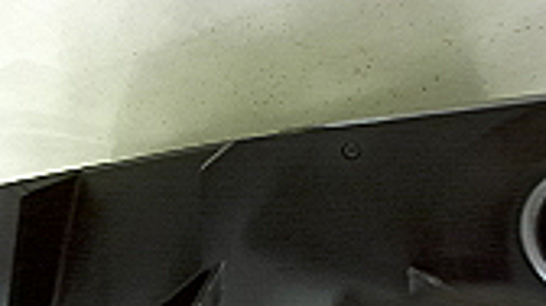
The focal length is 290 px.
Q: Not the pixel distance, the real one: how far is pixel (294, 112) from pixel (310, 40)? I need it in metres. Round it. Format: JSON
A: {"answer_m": 0.11}
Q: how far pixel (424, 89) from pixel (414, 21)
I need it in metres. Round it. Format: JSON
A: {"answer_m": 0.10}
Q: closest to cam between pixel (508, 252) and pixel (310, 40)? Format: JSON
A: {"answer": "pixel (508, 252)"}
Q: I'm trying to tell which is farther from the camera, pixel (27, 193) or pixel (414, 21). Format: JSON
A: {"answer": "pixel (414, 21)"}
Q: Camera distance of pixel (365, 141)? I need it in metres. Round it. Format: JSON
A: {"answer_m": 0.15}
